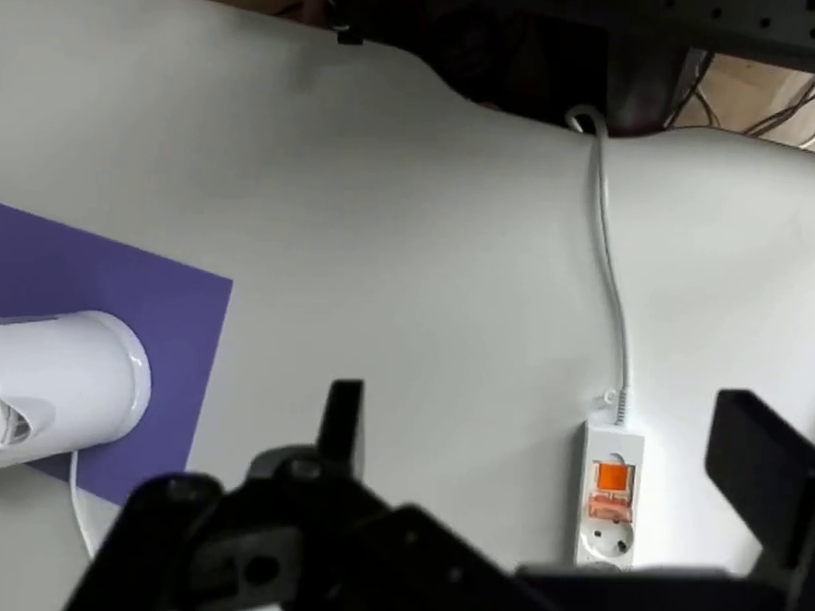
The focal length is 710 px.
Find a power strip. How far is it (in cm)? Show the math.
Position in the image: (614, 444)
Opposite edges: (579, 490), (637, 495)
Size in the image = √((637 − 579)² + (495 − 490)²) = 58 px
Real size ≈ 4.6 cm
Distance = focal length × real size / size in the image = 710 × 4.6 / 58 = 56.3 cm
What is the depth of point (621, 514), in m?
0.574
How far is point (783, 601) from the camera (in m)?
0.091
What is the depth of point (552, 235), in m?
0.603
